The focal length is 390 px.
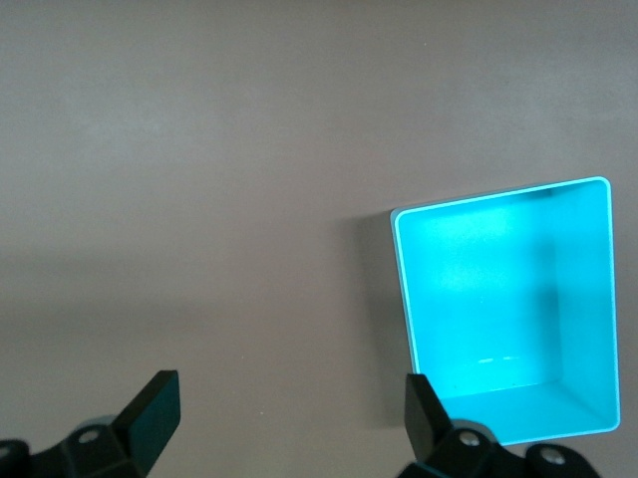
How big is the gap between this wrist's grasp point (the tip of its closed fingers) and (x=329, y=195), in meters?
0.388

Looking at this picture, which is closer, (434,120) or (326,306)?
(434,120)

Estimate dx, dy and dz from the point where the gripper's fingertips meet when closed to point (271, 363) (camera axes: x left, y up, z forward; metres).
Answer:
(0.064, -0.126, 0.417)

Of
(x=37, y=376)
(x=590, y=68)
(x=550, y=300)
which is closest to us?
(x=590, y=68)

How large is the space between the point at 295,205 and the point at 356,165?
0.326ft

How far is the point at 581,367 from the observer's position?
0.535 meters

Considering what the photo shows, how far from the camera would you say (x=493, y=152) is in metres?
0.516

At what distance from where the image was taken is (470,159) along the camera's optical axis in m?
0.519

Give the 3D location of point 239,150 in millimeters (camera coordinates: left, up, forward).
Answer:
(111, 122, 522)

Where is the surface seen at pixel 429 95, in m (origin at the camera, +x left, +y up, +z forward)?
(-0.141, 0.191, 0.504)

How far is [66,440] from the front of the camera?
10.4 centimetres

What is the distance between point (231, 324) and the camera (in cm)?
57.0

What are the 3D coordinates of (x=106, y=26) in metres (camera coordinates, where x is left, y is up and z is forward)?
(0.279, 0.278, 0.495)

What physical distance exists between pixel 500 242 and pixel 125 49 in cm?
57.0

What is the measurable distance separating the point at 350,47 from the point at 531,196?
0.316m

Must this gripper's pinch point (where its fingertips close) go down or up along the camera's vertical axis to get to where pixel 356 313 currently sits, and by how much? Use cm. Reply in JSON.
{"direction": "down", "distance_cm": 4.6}

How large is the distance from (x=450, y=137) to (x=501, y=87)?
0.300ft

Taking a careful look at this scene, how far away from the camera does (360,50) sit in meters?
0.496

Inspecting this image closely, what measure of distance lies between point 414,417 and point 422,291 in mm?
436

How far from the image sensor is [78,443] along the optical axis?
0.101m

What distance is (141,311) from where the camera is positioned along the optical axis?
0.569m

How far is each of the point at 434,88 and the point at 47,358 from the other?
68.9 cm

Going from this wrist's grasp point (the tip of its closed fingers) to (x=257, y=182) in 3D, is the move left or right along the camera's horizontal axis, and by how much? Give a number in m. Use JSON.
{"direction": "left", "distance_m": 0.077}

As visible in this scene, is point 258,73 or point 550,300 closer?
point 258,73

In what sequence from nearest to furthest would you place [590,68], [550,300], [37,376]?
[590,68] → [550,300] → [37,376]

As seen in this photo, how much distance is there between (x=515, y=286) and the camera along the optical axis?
21.68 inches
